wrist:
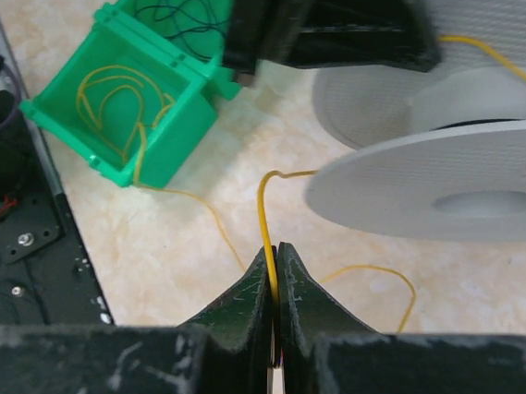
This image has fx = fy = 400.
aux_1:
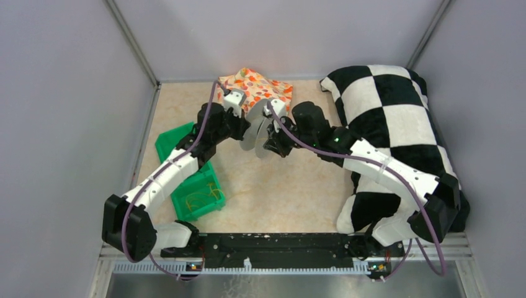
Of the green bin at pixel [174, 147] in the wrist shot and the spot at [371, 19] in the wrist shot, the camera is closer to the spot at [371, 19] in the wrist shot.
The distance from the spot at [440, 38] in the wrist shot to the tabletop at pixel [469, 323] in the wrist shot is 27.0 centimeters.
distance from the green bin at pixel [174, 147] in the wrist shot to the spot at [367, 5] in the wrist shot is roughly 27.1 centimeters
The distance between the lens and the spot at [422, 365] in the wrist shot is 3.1 centimeters.
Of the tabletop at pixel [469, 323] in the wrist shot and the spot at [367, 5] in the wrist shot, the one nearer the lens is the spot at [367, 5] in the wrist shot.
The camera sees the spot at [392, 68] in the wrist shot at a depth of 20.4 centimeters.
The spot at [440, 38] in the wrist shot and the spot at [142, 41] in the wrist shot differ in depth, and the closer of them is the spot at [440, 38] in the wrist shot.
